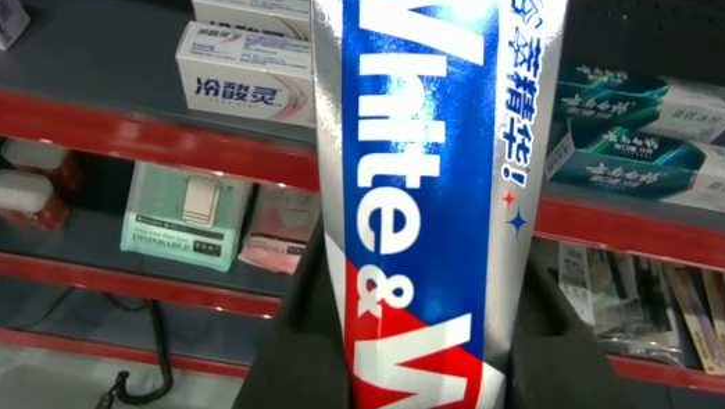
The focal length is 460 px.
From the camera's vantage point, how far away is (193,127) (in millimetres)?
384

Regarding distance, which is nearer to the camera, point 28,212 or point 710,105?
point 710,105

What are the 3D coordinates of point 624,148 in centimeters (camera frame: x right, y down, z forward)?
(23.0, -4.9, 39.4)

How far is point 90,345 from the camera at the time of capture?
103.1 cm

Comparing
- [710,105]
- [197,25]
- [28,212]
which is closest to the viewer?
[197,25]

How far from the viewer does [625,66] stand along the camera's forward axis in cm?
54.5

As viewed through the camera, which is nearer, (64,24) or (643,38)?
(64,24)

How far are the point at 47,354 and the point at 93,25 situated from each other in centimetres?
97.6

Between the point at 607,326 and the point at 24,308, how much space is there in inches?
47.93

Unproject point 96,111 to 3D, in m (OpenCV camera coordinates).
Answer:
(-0.219, -0.076, 0.378)

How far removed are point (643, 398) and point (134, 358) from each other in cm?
128.1

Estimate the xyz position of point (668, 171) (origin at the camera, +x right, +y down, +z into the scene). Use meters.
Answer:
(0.273, -0.029, 0.397)

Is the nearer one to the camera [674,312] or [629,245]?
[629,245]

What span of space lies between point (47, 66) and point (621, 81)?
52.7 cm

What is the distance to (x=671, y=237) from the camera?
0.425 meters

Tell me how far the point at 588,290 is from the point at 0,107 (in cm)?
79.5

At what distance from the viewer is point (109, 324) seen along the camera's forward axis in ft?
3.411

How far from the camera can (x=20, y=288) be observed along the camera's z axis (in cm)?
104.7

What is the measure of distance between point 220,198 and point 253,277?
0.470 feet

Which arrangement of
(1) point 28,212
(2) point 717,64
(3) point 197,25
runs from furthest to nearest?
(1) point 28,212 > (2) point 717,64 > (3) point 197,25

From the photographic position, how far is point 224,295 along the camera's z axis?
75.3 cm

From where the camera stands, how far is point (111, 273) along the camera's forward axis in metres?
0.731

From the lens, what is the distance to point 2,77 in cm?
38.0
